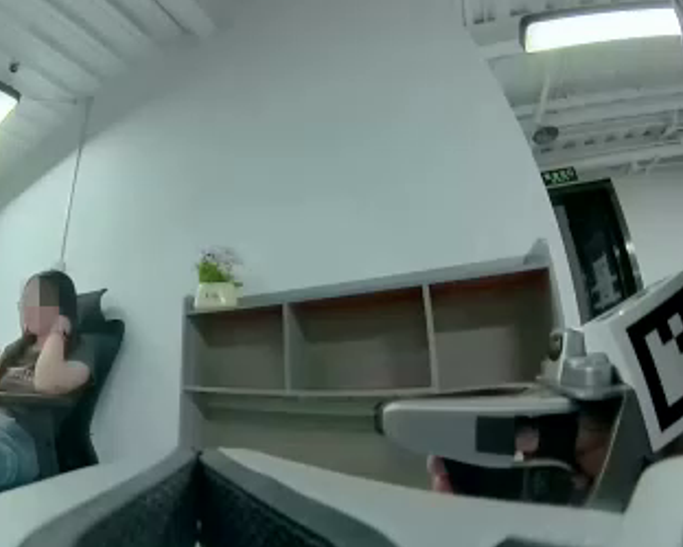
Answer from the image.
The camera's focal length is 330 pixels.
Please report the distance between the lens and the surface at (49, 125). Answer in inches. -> Somewhere near 70.0 inches.
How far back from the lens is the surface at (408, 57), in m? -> 1.099 meters, roughly.
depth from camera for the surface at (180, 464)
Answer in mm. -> The camera is 80 millimeters from the surface at (180, 464).
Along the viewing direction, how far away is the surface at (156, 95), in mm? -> Close to 1467 millimeters.
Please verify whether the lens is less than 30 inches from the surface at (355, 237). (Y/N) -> N
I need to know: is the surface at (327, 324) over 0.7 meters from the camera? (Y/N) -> Y
